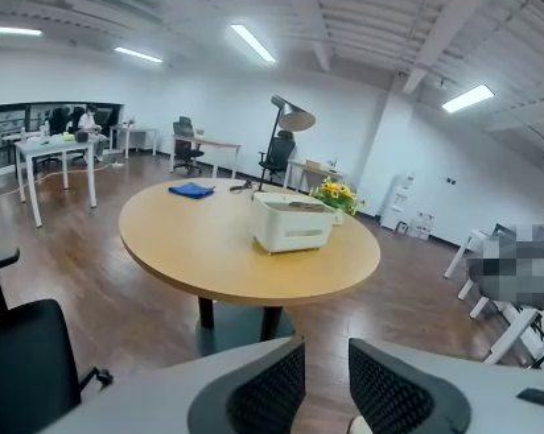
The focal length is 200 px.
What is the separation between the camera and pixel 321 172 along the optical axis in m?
3.083

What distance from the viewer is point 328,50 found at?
2.753 meters

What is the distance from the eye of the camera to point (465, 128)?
2633 mm

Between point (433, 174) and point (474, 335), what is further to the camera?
point (433, 174)

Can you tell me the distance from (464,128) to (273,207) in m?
4.665

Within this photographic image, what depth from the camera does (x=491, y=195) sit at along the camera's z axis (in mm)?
2617

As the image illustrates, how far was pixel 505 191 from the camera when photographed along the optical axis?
2.459 metres

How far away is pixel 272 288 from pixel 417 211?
13.517 feet

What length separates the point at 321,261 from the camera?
520 millimetres

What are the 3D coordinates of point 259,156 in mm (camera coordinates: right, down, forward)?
(-283, -1247, 4160)

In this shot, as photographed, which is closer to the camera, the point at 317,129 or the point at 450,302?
the point at 450,302

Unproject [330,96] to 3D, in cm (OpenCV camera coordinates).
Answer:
(100.9, -235.9, 347.3)

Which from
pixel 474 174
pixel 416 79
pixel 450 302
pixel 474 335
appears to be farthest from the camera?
pixel 474 174

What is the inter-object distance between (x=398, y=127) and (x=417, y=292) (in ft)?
10.045

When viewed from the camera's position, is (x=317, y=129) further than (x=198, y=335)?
Yes

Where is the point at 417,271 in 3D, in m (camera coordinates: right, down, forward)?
(1.792, 0.677, 1.981)

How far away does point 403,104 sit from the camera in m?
2.946

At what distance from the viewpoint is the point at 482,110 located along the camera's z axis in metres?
2.135

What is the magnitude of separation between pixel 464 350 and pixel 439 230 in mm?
3222

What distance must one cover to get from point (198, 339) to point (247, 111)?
4.135 metres

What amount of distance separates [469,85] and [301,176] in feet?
10.933

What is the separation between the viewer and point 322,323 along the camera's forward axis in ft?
3.825

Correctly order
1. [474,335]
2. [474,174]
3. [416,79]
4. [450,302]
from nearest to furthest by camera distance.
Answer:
[474,335]
[450,302]
[416,79]
[474,174]
